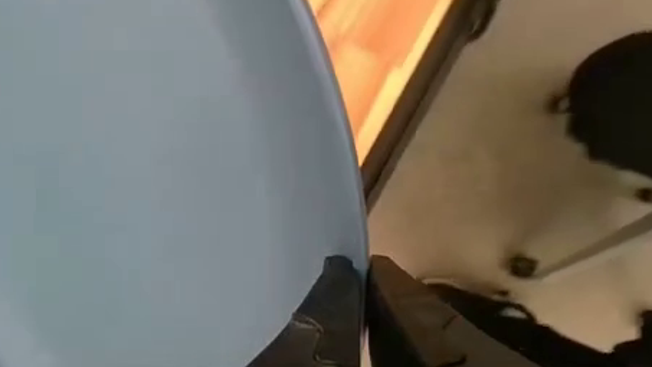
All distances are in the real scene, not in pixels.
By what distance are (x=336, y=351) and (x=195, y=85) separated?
0.285 feet

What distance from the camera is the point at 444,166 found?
43.69 inches

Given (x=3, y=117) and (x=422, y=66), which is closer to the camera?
(x=3, y=117)

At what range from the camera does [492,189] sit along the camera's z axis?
3.692 feet

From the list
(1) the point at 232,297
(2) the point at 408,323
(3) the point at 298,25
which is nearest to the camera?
(2) the point at 408,323

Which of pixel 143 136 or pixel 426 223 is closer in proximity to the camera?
pixel 143 136

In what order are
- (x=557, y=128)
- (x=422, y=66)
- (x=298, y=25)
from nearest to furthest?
(x=298, y=25) → (x=422, y=66) → (x=557, y=128)

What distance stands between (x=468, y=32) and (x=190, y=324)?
0.25 m

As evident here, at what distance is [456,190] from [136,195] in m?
1.05

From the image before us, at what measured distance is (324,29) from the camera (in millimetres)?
285

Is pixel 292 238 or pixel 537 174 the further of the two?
pixel 537 174

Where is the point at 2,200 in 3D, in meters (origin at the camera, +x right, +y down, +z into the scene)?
(-0.112, 0.006, 0.157)

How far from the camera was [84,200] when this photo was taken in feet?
0.48

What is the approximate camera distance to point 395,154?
300 mm

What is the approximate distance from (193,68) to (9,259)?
0.10 metres

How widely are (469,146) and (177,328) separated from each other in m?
1.05

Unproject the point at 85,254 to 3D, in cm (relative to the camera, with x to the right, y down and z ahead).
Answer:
(-7.9, 2.3, 15.0)

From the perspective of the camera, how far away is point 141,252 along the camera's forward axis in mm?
143

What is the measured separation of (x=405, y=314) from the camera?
0.07 m

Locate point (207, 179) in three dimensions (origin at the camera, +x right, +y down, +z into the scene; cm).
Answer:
(-3.3, -0.1, 13.0)

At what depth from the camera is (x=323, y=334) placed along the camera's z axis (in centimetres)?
6.7

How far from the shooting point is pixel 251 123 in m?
0.12

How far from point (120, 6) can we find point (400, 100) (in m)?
0.20
